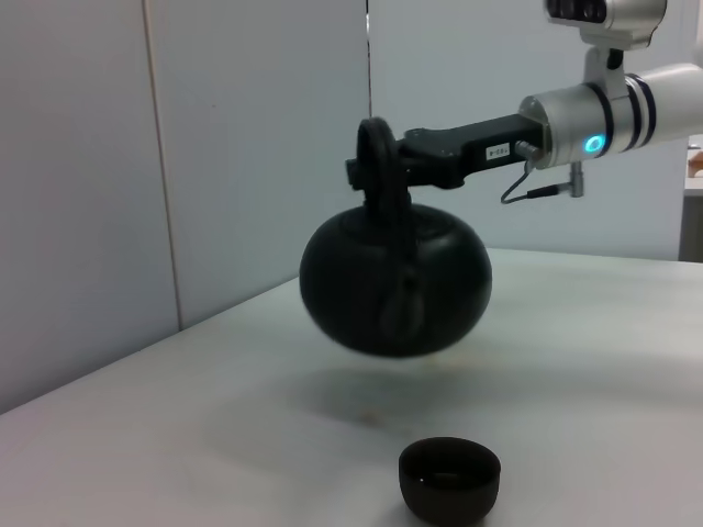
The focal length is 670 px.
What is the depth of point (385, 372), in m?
0.526
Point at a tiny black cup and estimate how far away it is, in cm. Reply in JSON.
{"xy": [450, 474], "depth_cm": 36.6}
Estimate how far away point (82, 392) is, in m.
0.522
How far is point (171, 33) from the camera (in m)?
0.601
